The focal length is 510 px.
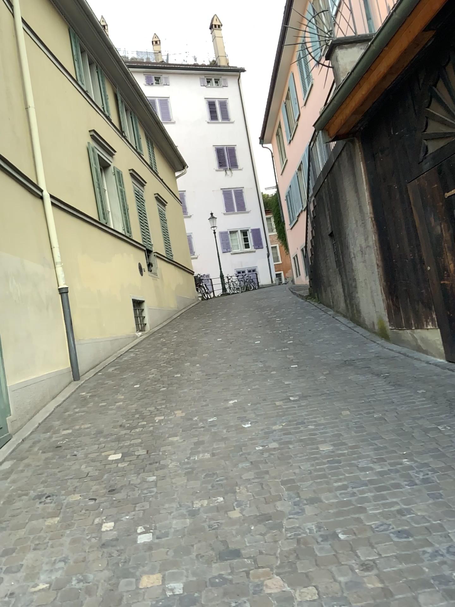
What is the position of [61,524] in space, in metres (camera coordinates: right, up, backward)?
(-1.02, -1.35, -3.08)

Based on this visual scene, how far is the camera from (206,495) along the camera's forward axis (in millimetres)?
3217

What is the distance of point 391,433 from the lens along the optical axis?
12.7ft

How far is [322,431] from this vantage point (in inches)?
162

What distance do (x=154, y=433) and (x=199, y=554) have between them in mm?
2198

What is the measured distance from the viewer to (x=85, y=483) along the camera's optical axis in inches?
145

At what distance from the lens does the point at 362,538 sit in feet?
8.27

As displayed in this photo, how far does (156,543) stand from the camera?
107 inches

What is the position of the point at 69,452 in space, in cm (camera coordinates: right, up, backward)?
(-142, -134, -450)

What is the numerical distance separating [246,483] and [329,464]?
59 centimetres

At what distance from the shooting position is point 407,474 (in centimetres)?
316

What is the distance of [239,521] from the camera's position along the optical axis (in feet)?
9.30

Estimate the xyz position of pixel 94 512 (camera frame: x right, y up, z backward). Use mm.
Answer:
(-842, -1326, -3191)

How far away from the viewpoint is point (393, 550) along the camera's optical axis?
2.39 meters
